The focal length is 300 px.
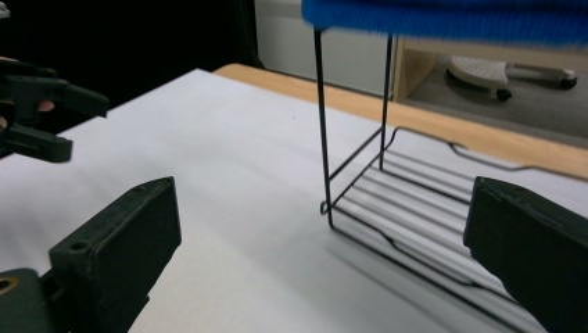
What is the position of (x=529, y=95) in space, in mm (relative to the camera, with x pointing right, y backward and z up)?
(1229, -1559, 371)

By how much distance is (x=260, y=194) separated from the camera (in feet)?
1.168

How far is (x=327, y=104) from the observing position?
1.740 ft

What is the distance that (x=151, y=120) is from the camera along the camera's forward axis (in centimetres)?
53.1

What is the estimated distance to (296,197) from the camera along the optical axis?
347mm

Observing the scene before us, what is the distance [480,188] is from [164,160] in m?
0.423

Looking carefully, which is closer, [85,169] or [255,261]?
[255,261]

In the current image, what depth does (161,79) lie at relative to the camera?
4.849ft

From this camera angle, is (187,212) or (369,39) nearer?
(187,212)

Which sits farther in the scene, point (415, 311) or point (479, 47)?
point (479, 47)

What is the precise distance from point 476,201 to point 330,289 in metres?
0.198

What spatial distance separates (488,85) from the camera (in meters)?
1.561

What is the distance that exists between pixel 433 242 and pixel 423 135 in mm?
178

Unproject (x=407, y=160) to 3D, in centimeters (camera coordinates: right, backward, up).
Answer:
(14.1, -37.3, 0.7)

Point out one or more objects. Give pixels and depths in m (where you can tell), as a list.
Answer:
- cloth [450,18]
- rack [404,201]: 0.323 m

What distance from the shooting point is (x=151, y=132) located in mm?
499

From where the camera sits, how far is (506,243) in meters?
0.076

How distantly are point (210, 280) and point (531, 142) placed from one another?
0.436 m
